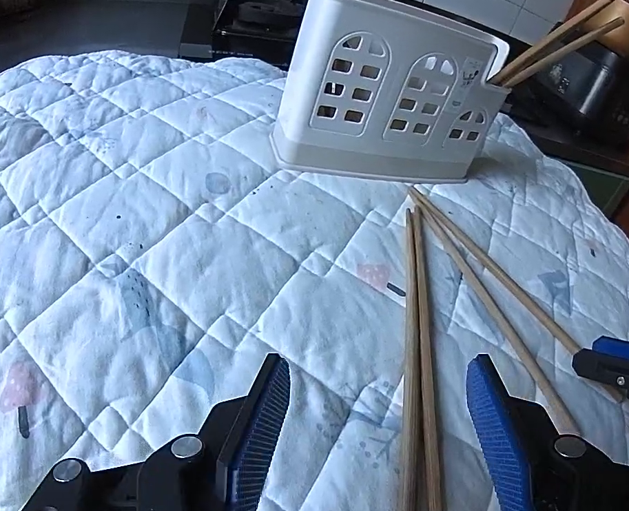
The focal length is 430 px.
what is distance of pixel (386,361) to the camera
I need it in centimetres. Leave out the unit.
21.6
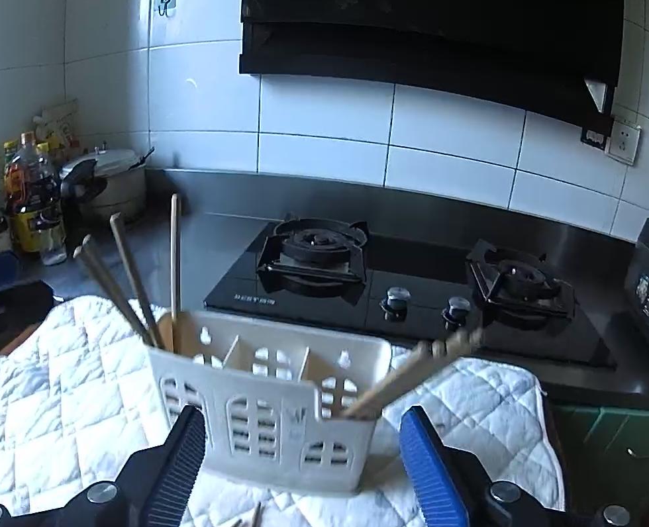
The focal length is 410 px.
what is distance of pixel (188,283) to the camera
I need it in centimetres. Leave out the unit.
72.4
